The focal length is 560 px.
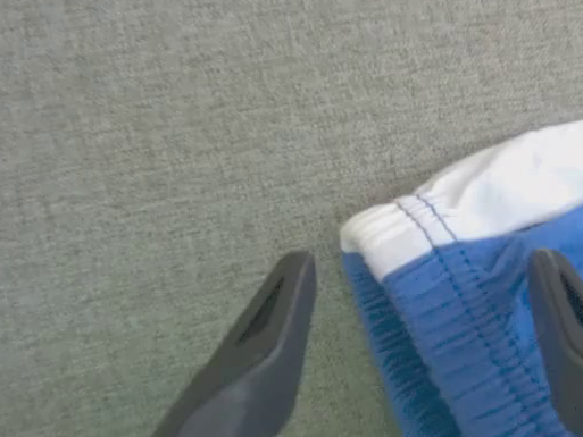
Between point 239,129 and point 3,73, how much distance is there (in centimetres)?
5.1

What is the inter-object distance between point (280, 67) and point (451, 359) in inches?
3.00

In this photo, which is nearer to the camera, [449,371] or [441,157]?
[449,371]

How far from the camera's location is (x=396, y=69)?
5.21 inches

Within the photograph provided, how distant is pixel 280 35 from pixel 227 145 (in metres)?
0.03

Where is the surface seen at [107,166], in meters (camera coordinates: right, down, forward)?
(-0.040, -0.012, 0.132)

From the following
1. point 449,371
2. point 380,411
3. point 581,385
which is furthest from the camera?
point 380,411

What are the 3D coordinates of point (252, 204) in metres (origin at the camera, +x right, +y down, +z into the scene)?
(-0.009, -0.003, 0.131)

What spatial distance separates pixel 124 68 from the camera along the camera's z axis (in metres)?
0.13

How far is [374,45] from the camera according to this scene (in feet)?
0.43

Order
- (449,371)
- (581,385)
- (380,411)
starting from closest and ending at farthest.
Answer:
(581,385), (449,371), (380,411)

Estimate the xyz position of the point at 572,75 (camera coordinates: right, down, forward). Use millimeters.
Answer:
(70, -37, 132)

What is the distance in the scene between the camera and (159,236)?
131mm

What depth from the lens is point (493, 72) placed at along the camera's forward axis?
0.433 feet

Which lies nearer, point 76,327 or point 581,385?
point 581,385

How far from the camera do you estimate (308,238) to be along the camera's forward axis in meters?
0.13

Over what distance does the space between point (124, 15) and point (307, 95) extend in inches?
1.73

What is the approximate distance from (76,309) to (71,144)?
3.6 cm

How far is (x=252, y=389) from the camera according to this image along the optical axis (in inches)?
3.28

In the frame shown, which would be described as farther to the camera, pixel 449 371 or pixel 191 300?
pixel 191 300

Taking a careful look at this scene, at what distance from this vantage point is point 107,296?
5.14 inches

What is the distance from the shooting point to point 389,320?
0.400 feet
